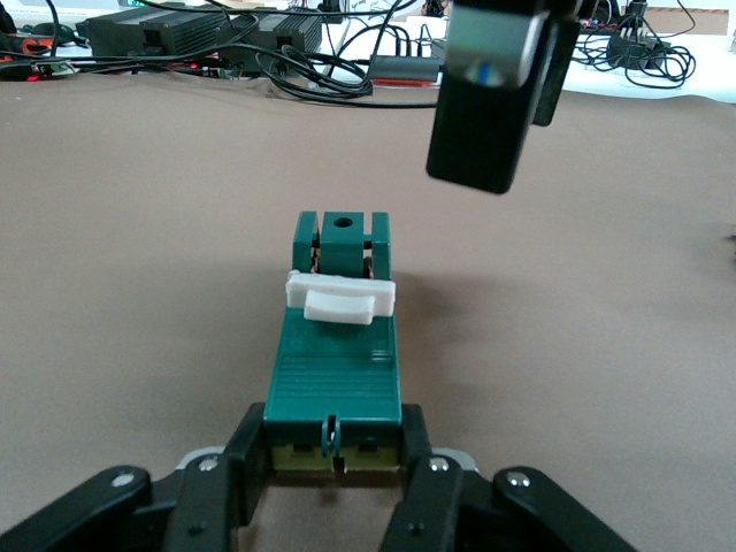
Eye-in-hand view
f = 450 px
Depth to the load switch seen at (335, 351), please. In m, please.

It's about 0.157 meters away.

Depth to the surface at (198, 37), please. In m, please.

It's about 0.650 meters away.

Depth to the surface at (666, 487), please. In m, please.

It's about 0.152 meters away.

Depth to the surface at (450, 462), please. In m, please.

It's about 0.118 meters away.

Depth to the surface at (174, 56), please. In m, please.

It's about 0.561 meters away.

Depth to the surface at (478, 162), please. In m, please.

It's about 0.157 meters away.

